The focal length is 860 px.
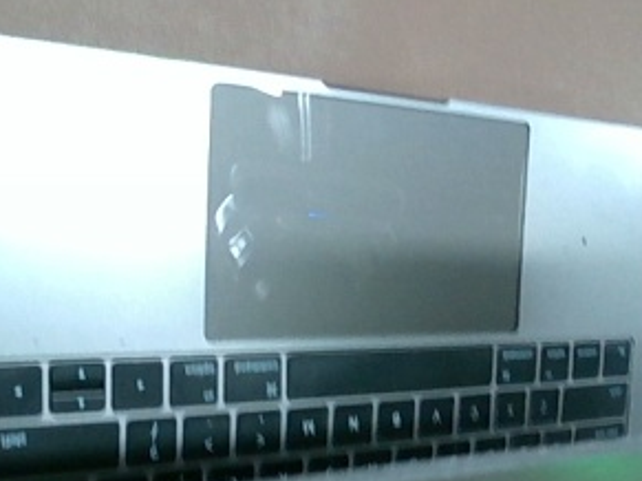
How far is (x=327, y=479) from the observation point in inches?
5.73

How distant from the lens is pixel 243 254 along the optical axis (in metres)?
0.282

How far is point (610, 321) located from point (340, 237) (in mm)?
140

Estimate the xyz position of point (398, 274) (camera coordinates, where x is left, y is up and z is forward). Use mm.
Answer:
(-28, -13, 313)

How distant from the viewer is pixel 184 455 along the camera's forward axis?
10.74 inches

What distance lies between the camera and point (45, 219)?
251 millimetres

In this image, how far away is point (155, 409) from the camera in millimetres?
268

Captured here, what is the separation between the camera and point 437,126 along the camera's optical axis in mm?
320

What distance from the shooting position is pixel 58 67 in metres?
0.253

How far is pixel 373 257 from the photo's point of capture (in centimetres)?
30.7

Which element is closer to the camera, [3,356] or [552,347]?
[3,356]

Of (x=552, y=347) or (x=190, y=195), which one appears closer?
(x=190, y=195)

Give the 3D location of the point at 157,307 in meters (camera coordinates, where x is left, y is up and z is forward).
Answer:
(0.051, -0.022, 0.268)

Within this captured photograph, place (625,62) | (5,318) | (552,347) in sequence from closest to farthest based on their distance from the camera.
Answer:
(5,318), (552,347), (625,62)

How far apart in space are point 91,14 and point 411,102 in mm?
114

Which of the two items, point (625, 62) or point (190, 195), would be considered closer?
point (190, 195)

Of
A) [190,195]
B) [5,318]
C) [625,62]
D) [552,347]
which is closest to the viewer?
[5,318]

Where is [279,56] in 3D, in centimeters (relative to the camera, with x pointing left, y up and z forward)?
(1.4, 6.1, 29.4)

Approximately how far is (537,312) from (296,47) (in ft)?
0.469

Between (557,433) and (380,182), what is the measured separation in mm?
136

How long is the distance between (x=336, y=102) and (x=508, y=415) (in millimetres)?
143

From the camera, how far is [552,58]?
0.354 m

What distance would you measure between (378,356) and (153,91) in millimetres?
121
